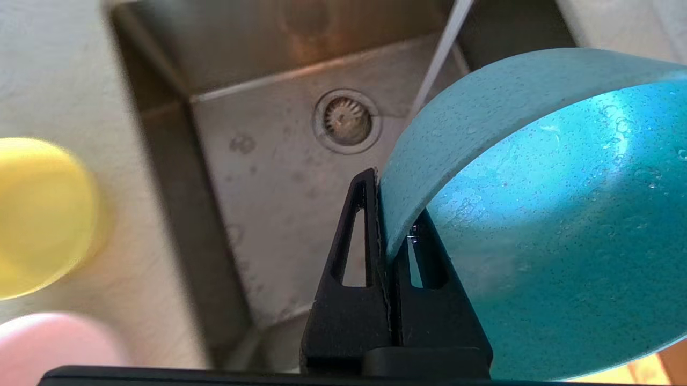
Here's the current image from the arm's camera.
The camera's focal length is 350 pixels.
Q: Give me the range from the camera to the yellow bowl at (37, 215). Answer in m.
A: 0.304 meters
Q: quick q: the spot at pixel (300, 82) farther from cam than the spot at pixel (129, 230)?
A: Yes
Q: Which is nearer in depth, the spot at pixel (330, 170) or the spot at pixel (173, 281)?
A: The spot at pixel (173, 281)
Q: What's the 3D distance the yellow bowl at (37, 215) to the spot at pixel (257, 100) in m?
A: 0.364 meters
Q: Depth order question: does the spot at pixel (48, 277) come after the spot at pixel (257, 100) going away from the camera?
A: No
